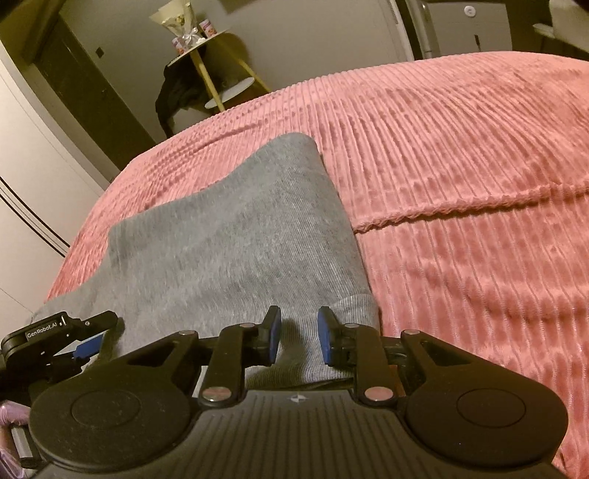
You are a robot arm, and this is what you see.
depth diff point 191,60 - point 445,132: 121.5 cm.
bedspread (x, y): 459,184
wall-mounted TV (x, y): No wall-mounted TV in view.
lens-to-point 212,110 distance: 163.7 cm.
